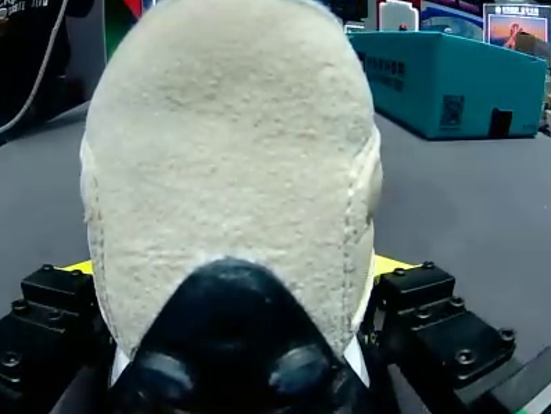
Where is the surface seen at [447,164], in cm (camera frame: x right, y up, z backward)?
(18.9, 3.6, -28.0)

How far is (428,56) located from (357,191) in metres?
0.356

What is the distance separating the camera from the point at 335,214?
0.200 feet

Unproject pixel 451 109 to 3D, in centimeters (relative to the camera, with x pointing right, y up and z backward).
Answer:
(23.8, 11.4, -32.5)

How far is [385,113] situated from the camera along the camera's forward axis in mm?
456

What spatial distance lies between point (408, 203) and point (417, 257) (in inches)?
2.58

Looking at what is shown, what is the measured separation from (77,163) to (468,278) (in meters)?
0.349

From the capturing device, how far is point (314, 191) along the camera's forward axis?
5.9cm

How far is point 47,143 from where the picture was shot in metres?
0.300

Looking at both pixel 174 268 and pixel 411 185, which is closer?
pixel 174 268

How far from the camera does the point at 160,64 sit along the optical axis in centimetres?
5.3

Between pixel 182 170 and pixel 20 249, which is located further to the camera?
pixel 20 249

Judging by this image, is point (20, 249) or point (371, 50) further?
point (371, 50)

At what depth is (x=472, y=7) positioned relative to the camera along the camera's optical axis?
14.407 ft

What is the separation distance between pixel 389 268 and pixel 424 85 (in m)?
0.338

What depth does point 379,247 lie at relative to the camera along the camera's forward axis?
17.1cm

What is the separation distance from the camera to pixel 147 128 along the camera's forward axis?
5.5cm

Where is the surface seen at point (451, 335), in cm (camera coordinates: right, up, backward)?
(4.3, -3.3, -5.8)

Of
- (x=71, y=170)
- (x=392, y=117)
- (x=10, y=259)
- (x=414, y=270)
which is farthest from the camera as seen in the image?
(x=392, y=117)

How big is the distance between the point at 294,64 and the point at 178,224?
4.0 centimetres

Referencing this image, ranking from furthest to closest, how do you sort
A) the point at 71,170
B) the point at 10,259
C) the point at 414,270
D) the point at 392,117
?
the point at 392,117, the point at 71,170, the point at 10,259, the point at 414,270

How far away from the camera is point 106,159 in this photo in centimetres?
5.5

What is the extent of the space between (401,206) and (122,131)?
20.4cm
